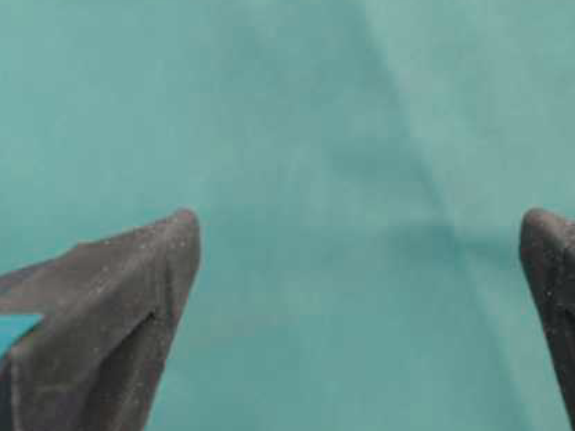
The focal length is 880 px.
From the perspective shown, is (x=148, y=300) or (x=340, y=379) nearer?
(x=148, y=300)

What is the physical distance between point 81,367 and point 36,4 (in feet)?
0.614

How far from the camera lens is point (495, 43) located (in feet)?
0.823

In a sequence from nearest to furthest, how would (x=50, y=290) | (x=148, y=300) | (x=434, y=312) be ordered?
(x=50, y=290)
(x=148, y=300)
(x=434, y=312)

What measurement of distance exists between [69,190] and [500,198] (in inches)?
4.97

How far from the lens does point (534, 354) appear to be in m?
0.240

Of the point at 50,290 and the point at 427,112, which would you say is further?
the point at 427,112

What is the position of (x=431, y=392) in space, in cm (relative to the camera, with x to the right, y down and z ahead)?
(4.0, 4.9, 24.3)

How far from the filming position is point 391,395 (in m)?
0.245

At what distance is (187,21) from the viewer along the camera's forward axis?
10.46 inches

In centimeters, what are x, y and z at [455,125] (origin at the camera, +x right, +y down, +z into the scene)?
(4.8, -2.6, 25.0)

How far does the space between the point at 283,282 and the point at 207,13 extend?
3.30 inches

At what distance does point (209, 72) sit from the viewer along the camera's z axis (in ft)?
0.863

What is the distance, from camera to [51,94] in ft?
0.885

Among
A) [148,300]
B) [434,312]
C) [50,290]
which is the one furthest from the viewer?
[434,312]

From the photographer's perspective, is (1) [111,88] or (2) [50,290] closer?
(2) [50,290]

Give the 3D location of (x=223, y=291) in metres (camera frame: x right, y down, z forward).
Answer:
(-0.018, 0.022, 0.255)

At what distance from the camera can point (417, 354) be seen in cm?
24.5

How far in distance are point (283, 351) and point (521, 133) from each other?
0.091 metres

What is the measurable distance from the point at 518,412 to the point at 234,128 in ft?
0.373

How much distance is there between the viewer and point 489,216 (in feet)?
0.807

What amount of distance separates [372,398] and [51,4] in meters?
0.153

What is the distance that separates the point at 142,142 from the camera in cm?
26.4
